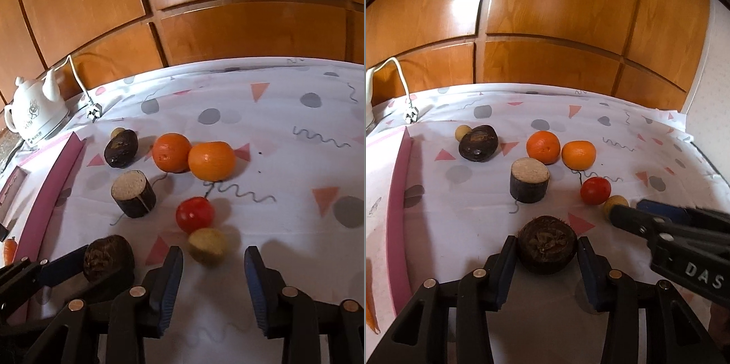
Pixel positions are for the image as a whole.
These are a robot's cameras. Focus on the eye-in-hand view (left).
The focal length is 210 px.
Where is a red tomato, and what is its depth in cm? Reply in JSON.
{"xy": [194, 213], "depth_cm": 14.4}
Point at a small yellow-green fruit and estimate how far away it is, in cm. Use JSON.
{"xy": [206, 244], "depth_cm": 13.0}
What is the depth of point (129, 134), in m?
0.226
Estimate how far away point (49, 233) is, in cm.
18.1
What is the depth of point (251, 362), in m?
0.091
